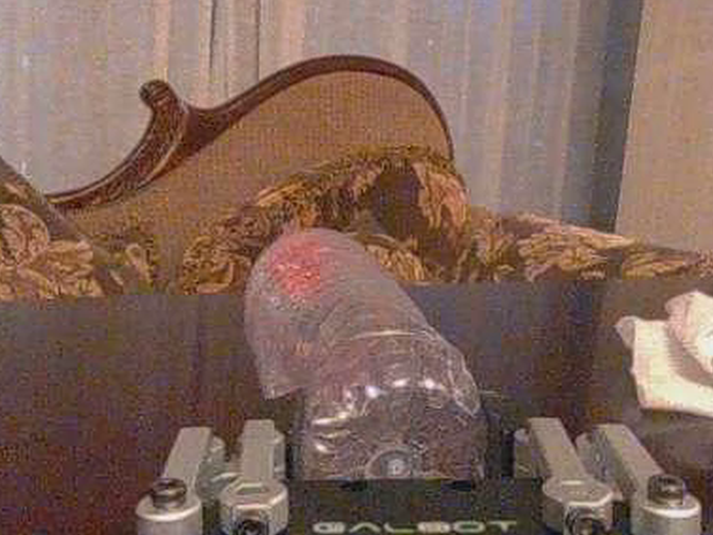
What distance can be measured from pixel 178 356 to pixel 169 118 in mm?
1439

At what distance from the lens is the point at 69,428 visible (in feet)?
0.932

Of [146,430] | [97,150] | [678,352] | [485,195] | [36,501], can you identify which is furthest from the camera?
[485,195]

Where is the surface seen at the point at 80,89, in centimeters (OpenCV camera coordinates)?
(-81.4, -52.4, 216.9)

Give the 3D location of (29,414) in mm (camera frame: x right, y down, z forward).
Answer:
(-128, 58, 292)

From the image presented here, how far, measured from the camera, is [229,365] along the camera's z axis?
0.371 meters

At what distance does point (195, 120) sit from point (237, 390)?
1501mm

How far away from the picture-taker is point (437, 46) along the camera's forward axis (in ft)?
8.909

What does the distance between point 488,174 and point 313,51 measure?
87.1 cm

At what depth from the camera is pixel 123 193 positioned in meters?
1.676

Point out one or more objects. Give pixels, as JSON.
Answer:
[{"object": "clear bottle", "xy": [354, 358]}]

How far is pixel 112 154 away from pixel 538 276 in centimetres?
136.5

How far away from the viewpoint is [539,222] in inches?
68.24

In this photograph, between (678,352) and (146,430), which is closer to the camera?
(146,430)

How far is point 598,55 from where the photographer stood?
3.063m

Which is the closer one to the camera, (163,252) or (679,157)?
(163,252)

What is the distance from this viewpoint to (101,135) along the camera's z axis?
222.5 centimetres

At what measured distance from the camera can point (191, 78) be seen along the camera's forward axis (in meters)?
2.313
